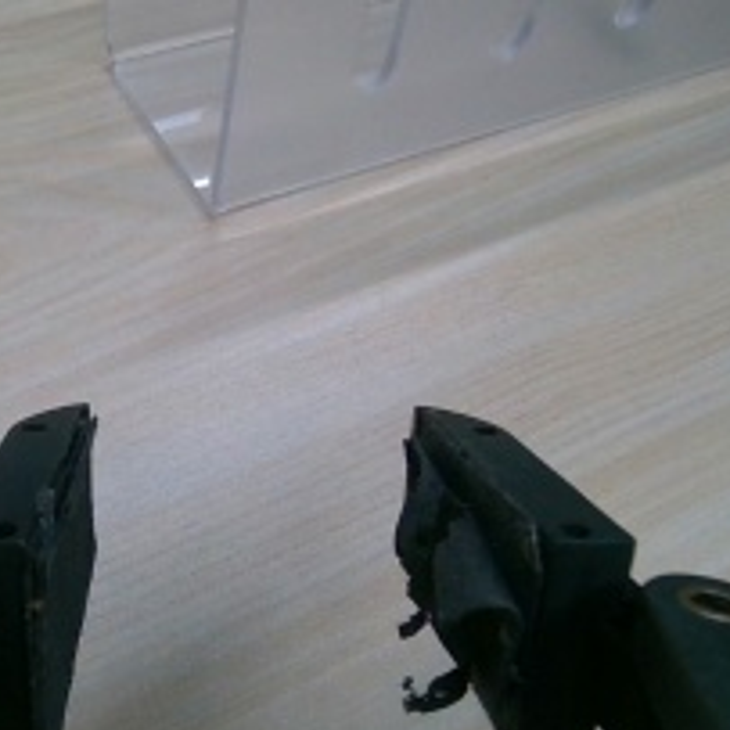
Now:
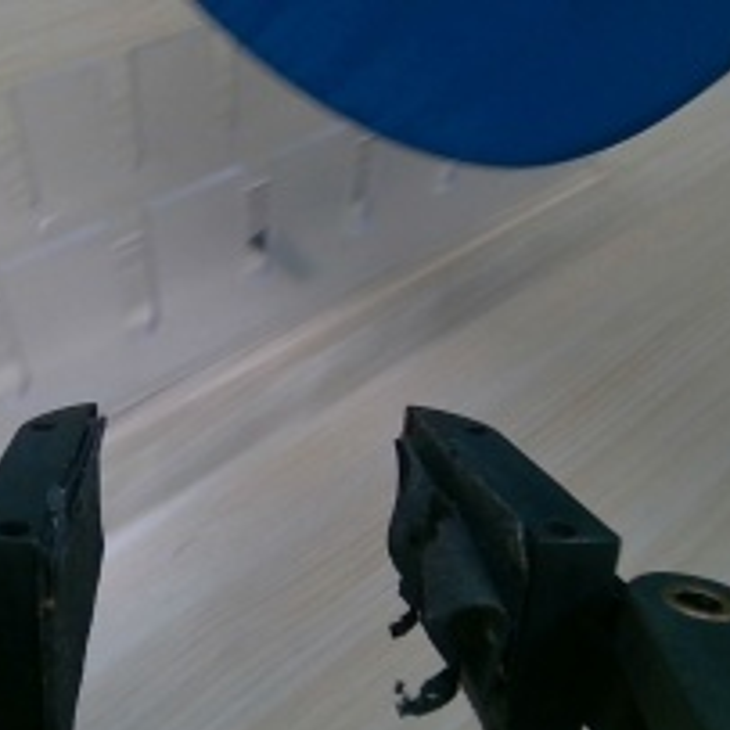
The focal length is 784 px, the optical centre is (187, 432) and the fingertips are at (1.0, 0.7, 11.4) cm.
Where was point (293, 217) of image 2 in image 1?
out of view
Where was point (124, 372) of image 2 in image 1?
[470, 98]
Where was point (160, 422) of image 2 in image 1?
[478, 169]
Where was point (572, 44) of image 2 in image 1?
out of view
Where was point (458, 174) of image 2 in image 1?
out of view
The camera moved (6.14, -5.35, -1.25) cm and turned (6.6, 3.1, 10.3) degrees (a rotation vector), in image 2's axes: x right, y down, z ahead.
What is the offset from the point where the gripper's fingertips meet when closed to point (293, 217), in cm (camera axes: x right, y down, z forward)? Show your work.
Same point in image 1: out of view, so can't triangulate
Depth by eye ≈ 21.4 cm
Right of the camera = (x - centre x) · depth / focal length = (293 - 187) · 21.4 / 784 = 2.9 cm
Down from the camera = (y - centre y) · depth / focal length = (217 - 432) · 21.4 / 784 = -5.9 cm
Offset = (right, down, depth) - fingertips = (2.9, -5.9, 21.4) - (1.0, 0.7, 11.4) = (1.9, -6.6, 10.0) cm
Between the fingers? no
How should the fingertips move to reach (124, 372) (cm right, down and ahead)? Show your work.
Same point in image 1: (470, 98)
Lens distortion: small
Without the rotation = (470, 98) rotated by (-6.6, -3.1, -10.3) degrees = (360, 166)
Shift in x = 360 - 124 = 236 px
Pixels from centre = 360 - 187 = 173 px
Depth = (focal length · move right - pixels from centre · move ahead) / shift = (784 · 6.14 - 173 · (-1.25)) / 236 = (4813.76 - (-216.25)) / 236 = 5030.01 / 236 = 21.3 cm
Right of the camera = (x - centre x) · depth / focal length = (124 - 187) · 21.3 / 784 = -1.7 cm
Down from the camera = (y - centre y) · depth / focal length = (372 - 432) · 21.3 / 784 = -1.6 cm
Offset = (right, down, depth) - fingertips = (-1.7, -1.6, 21.3) - (1.0, 0.7, 11.4) = (-2.7, -2.3, 9.9) cm
Between the fingers? no
